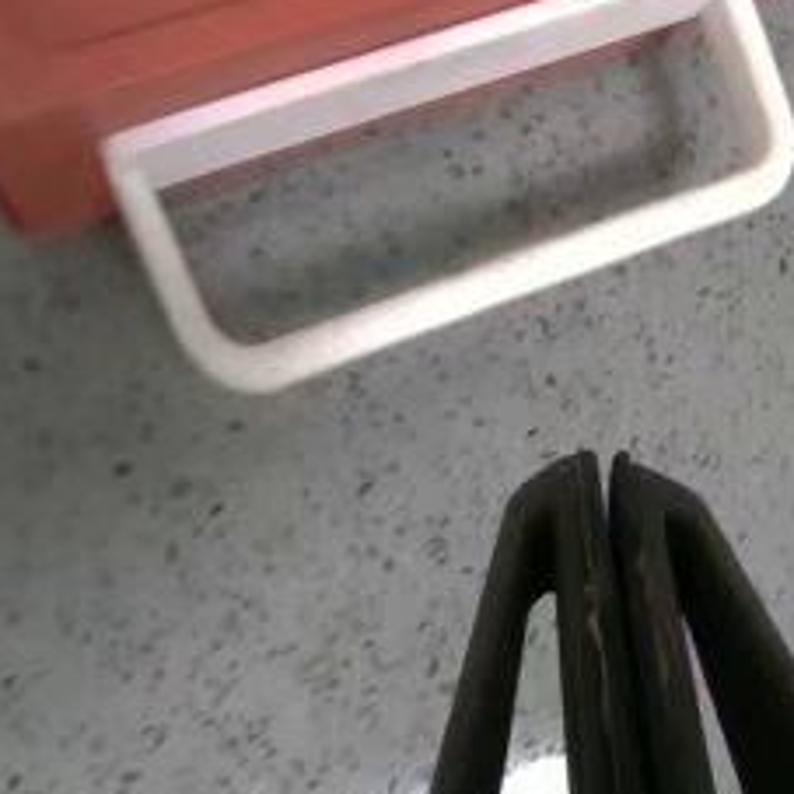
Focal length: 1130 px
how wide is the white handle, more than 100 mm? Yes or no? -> No.
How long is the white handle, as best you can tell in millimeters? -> 147 mm.
